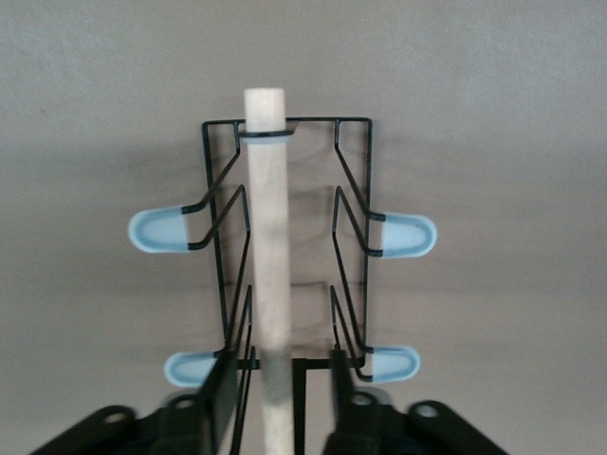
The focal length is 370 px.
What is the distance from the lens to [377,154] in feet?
0.969

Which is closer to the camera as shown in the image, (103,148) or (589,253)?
(103,148)

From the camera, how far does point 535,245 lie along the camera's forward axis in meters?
0.322

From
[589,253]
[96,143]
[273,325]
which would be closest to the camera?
[273,325]

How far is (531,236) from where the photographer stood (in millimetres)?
319

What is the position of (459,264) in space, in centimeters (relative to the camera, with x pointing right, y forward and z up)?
(13.7, 32.7, -3.0)

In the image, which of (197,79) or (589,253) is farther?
(589,253)

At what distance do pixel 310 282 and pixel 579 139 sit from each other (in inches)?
9.79

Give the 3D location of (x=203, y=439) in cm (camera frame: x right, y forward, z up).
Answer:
(-3.1, 11.0, -6.3)

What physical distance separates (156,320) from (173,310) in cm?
2.0

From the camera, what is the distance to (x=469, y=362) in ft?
1.185

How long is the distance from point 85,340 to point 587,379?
1.638ft

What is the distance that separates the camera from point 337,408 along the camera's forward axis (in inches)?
5.07

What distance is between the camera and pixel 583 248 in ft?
1.058

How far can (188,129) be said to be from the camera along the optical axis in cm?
28.9

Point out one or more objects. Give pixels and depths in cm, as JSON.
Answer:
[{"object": "light wooden rod", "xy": [267, 256], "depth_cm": 13.8}]

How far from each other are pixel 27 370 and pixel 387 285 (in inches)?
14.32

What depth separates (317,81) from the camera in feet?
0.910
